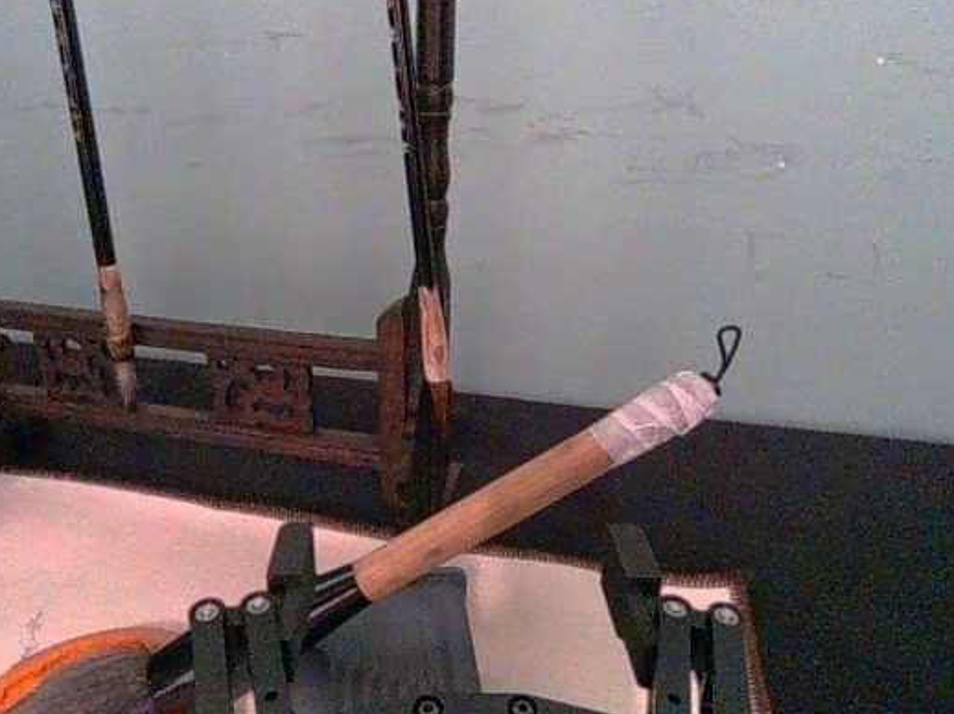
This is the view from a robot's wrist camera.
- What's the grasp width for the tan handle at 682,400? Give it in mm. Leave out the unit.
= 13
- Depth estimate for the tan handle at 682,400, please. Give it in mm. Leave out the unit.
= 196
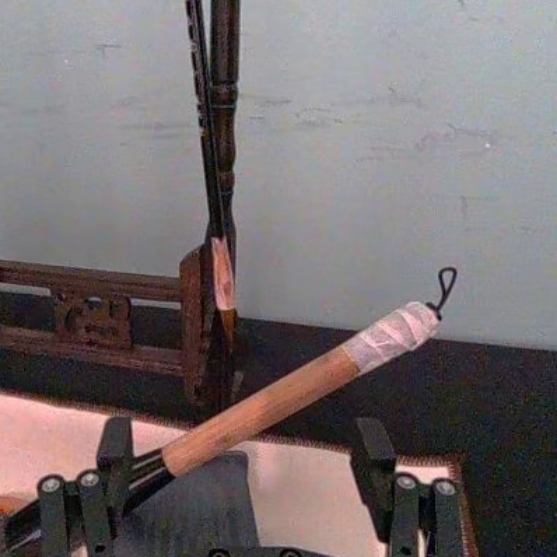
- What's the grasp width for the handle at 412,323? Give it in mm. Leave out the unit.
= 13
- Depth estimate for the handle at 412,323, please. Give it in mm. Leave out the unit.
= 196
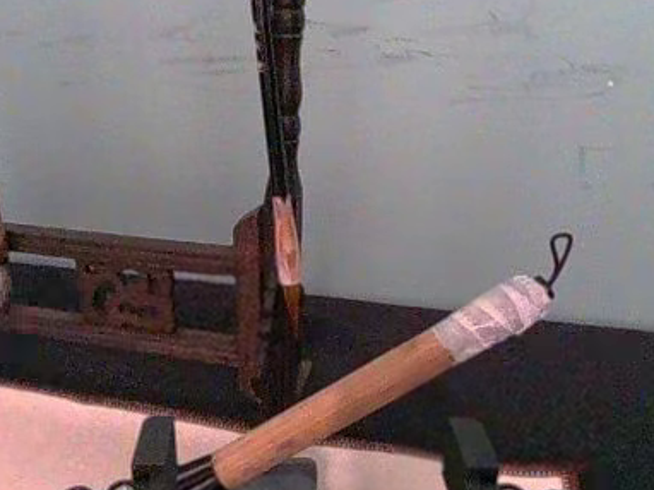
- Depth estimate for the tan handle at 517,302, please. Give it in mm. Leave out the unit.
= 195
